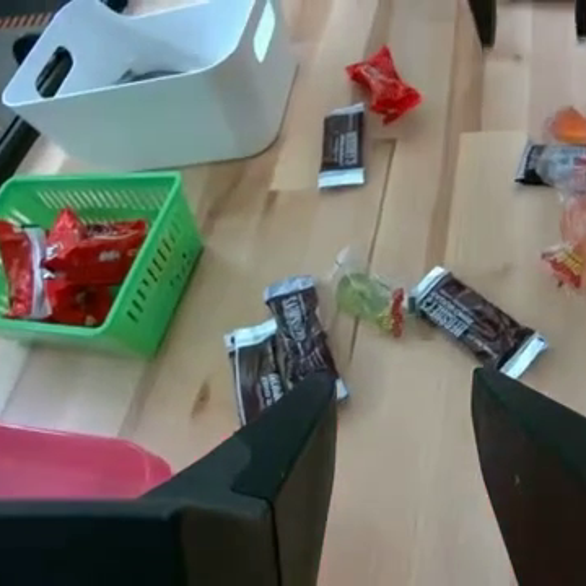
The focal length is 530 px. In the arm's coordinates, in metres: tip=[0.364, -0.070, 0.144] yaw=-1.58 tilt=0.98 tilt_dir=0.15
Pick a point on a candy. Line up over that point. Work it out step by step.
Candy: pixel (474, 319)
Going straight down, the gripper lands at: (460, 532)
Gap right in the image ≈ 0.019 m
Gap up in the image ≈ 0.099 m
Image right, in the arm's axes = (cos(yaw), sin(yaw)) = (cos(-1.58), sin(-1.58)) = (-0.009, -1.000)
Image up, in the arm's axes = (-sin(yaw), cos(yaw)) = (1.000, -0.009)
Move = gap right × image right + gap up × image up = 0.019 × (-0.009, -1.000) + 0.099 × (1.000, -0.009) = (0.099, -0.020) m
Goal = tip + move = (0.364, -0.070) + (0.099, -0.020) = (0.463, -0.090) m
Distance to move = √(0.099² + (-0.020)²) = 0.101 m
Lined up already (within 0.02 m)? 0.101 ≥ 0.02, so no
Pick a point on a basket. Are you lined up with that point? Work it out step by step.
Basket: pixel (77, 259)
Going straight down, the gripper lands at: (460, 532)
Gap right in the image ≈ -0.199 m
Gap up in the image ≈ 0.146 m
Image right, in the arm's axes = (cos(yaw), sin(yaw)) = (cos(-1.58), sin(-1.58)) = (-0.009, -1.000)
Image up, in the arm's axes = (-sin(yaw), cos(yaw)) = (1.000, -0.009)
Move = gap right × image right + gap up × image up = -0.199 × (-0.009, -1.000) + 0.146 × (1.000, -0.009) = (0.148, 0.198) m
Goal = tip + move = (0.364, -0.070) + (0.148, 0.198) = (0.512, 0.128) m
Distance to move = √(0.148² + 0.198²) = 0.247 m
Lined up (within 0.02 m)? 0.247 ≥ 0.02, so no
